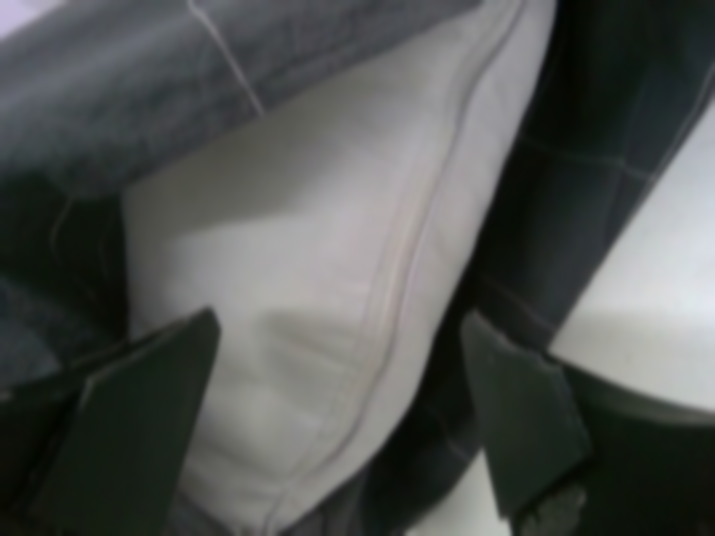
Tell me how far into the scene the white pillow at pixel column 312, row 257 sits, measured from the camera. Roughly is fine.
About 162 mm

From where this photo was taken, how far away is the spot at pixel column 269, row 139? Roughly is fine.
About 164 mm

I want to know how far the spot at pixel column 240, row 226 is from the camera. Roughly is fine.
About 168 mm

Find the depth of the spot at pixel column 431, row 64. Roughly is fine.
About 152 mm

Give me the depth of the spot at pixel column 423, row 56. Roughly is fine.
About 151 mm

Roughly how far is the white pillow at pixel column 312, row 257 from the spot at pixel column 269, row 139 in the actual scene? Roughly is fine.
About 48 mm

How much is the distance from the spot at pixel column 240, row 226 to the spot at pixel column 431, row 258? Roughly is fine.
About 74 mm

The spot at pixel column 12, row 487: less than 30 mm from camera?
No

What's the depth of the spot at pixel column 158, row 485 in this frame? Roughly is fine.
About 105 mm

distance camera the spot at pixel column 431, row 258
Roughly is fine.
About 167 mm

